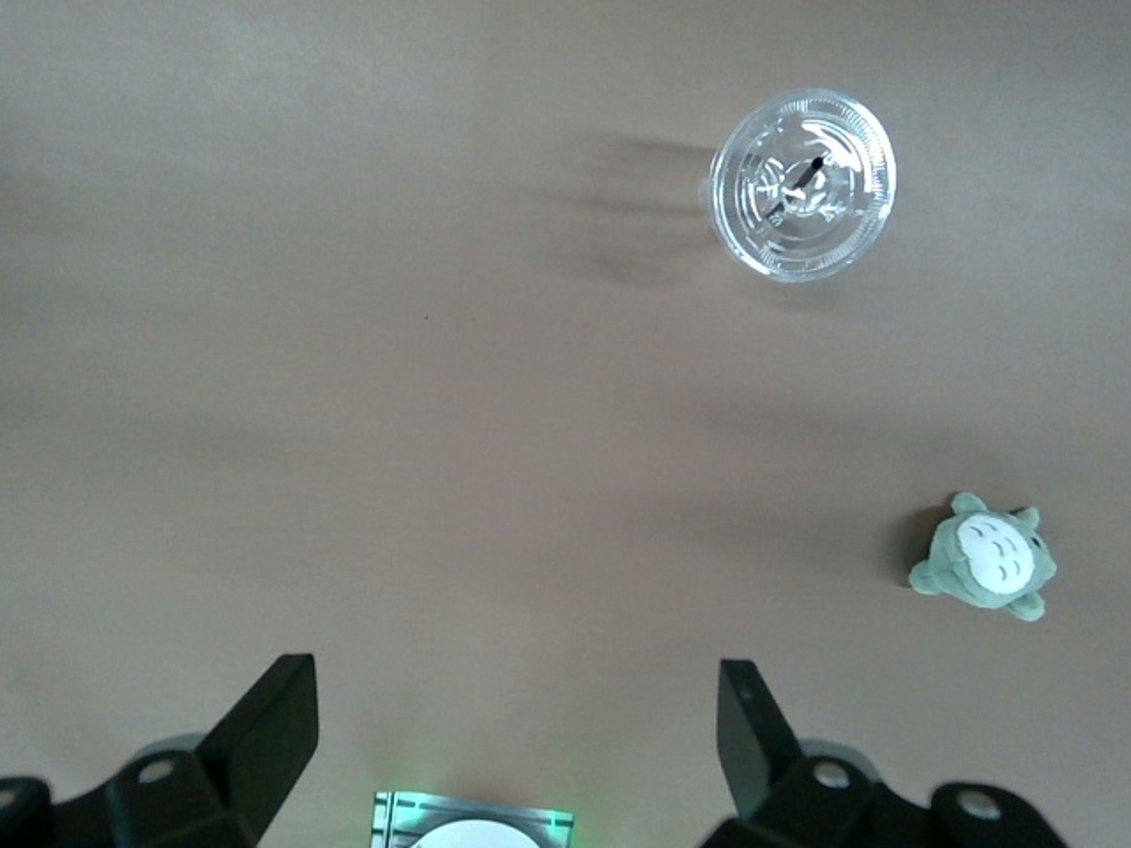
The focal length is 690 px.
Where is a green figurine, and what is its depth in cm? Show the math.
Position in the image: (992, 560)
Opposite edges: (933, 538), (1054, 570)
Apparent span = √((1054 - 933)² + (570 - 538)²) = 125 px
Actual span ≈ 10.0 cm
Distance from the camera = focal length × actual span / apparent span = 690 × 10.0 / 125 = 55.2 cm
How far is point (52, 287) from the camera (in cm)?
50.8
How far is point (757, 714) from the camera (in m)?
0.122
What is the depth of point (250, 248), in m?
0.502
